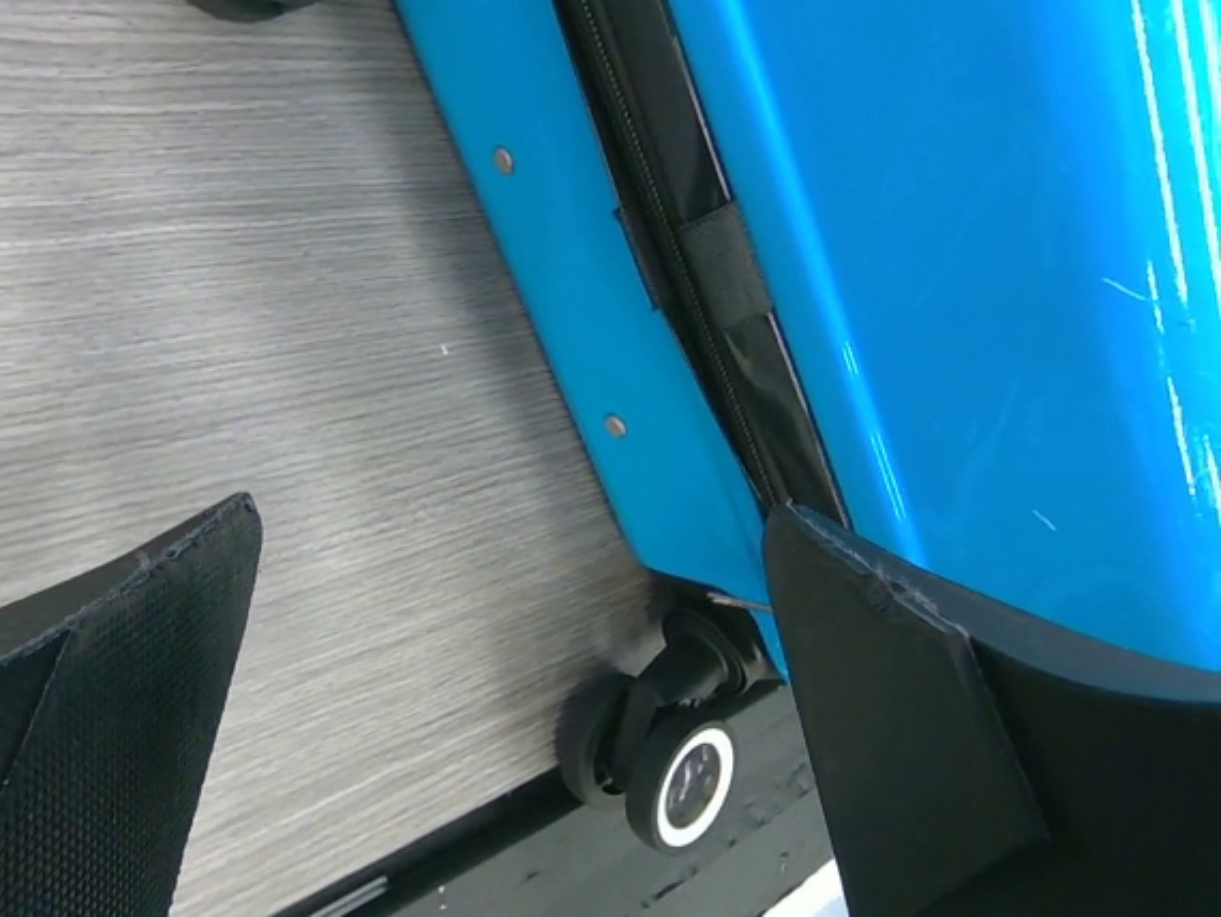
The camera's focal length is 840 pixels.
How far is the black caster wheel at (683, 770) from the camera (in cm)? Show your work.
Physical span ≈ 4.9 cm
Opposite edges: (648, 843), (709, 720)
Span in pixels = √((709 − 648)² + (843 − 720)²) = 137 px
Depth = focal length × physical span / span in pixels = 840 × 4.9 / 137 = 30.0 cm
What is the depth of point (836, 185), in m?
0.19
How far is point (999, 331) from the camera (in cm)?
18.2
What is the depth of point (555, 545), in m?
0.34
